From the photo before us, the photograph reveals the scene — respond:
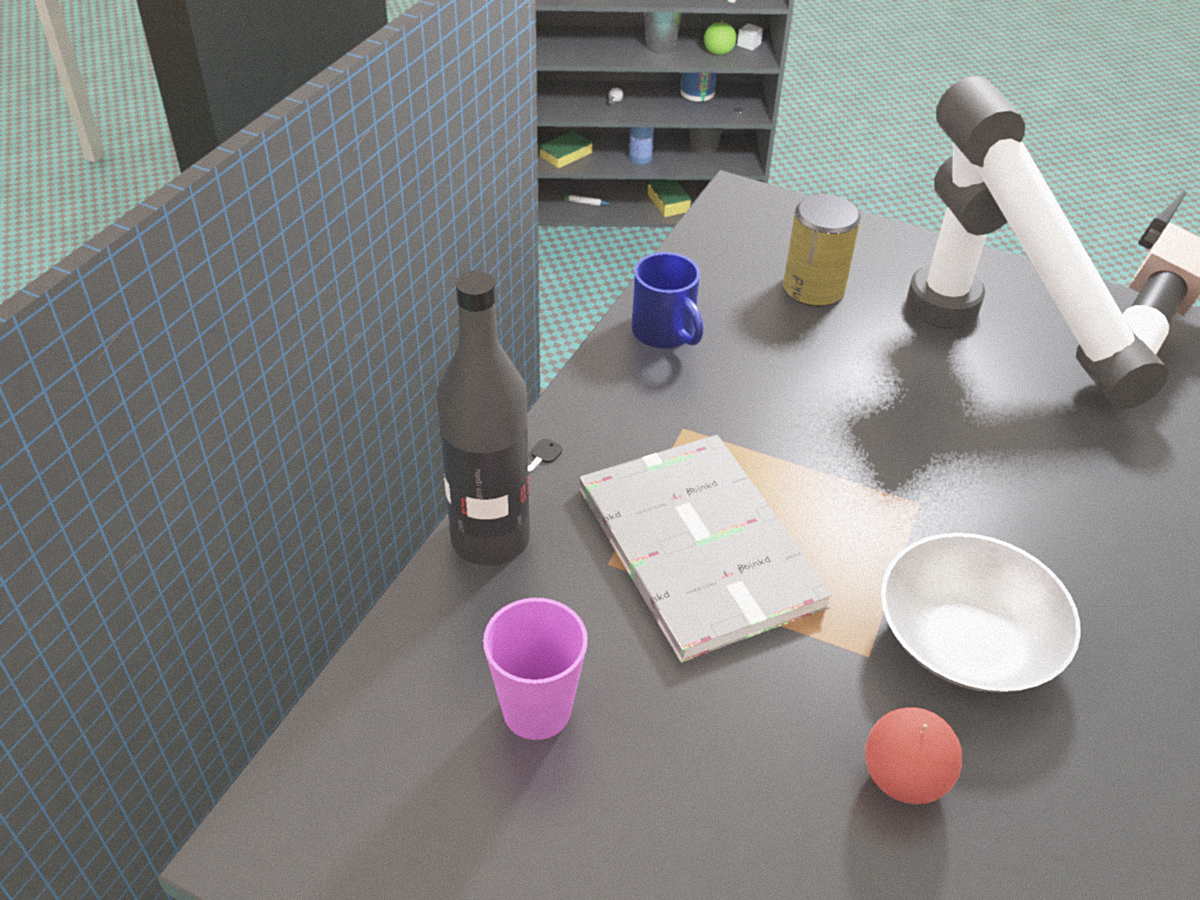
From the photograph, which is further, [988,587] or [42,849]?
[42,849]

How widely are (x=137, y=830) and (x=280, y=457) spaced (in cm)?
46.1

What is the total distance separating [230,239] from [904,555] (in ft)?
2.335

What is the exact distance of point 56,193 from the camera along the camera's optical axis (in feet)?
9.351

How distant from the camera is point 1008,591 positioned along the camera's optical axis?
1.098 m

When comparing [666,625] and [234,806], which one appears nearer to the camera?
[234,806]

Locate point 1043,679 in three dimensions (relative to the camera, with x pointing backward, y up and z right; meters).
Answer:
(-0.996, -0.190, 0.368)

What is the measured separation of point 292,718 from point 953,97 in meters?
0.879

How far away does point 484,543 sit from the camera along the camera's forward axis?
1.099m

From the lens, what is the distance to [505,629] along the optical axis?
0.973m

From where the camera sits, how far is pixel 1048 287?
1261mm

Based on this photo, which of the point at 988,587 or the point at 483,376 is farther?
the point at 988,587

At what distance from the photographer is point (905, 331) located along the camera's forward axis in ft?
4.523

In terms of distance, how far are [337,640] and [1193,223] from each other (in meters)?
2.301

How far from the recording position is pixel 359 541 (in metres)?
1.650

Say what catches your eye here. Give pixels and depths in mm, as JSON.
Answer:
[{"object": "bowl", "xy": [980, 612], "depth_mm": 1093}, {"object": "can", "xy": [821, 249], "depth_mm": 1345}]

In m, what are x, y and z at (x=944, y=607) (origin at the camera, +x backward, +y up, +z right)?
(-1.096, -0.144, 0.314)

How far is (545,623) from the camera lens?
983 millimetres
